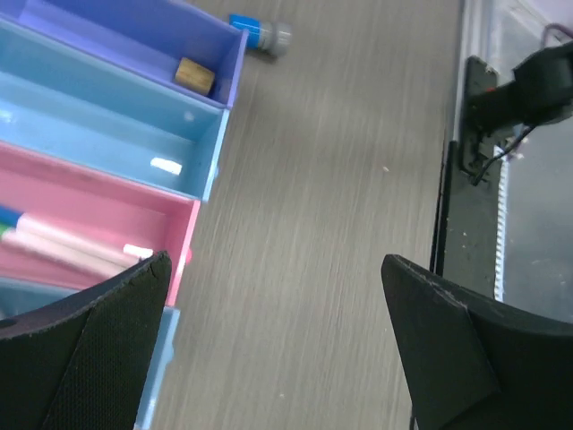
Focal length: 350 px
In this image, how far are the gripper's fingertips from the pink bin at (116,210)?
19.7 cm, roughly.

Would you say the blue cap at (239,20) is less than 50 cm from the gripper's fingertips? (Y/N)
Y

